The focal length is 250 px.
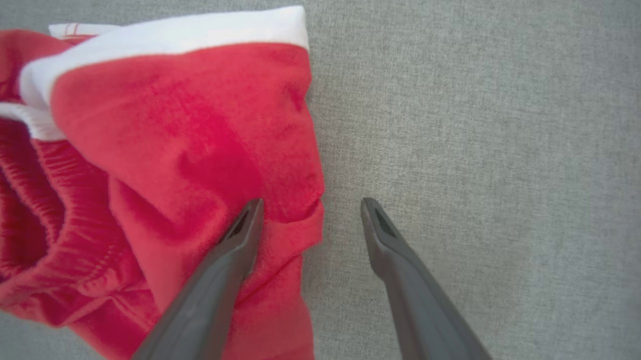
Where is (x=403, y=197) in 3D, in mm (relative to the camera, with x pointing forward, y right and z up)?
(116, 39, -9)

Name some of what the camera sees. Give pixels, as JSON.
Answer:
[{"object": "garment", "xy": [175, 150]}]

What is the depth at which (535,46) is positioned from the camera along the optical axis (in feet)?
0.390

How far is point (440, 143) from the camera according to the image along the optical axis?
0.381 ft

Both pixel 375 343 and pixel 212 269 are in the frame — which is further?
pixel 375 343

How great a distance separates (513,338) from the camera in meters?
0.112

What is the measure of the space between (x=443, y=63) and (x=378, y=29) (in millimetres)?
37

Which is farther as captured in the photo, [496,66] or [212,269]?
[496,66]

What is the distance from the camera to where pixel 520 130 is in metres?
0.114

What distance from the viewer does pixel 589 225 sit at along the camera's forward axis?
10.9 centimetres

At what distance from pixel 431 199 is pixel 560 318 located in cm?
8.4

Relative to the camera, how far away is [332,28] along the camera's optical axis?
0.125 metres

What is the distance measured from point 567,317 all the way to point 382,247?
11.2 cm

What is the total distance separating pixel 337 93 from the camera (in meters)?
0.121

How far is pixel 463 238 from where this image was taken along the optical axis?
0.372ft

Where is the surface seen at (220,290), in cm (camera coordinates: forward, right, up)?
(6.6, -2.7, -3.0)

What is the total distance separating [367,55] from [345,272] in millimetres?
108
